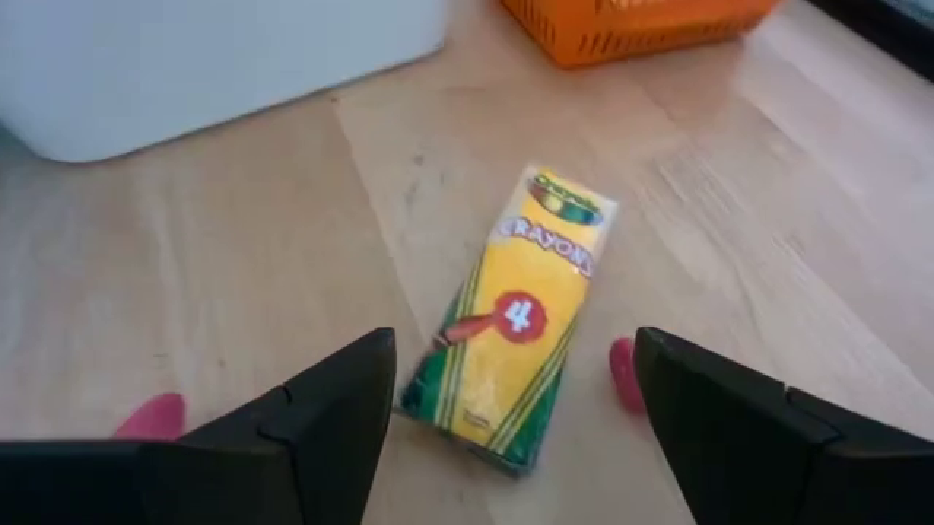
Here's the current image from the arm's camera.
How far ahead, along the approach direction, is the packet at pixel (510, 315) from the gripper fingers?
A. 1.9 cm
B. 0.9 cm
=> A
